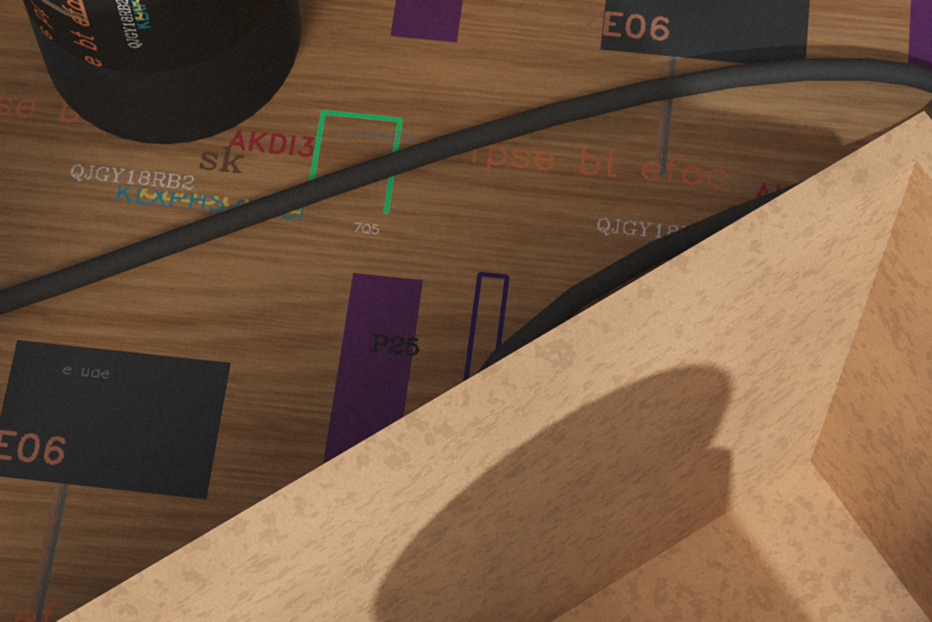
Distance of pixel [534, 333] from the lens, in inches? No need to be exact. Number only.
24
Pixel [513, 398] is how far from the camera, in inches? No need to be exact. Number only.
17
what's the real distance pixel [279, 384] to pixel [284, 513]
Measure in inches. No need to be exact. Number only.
8
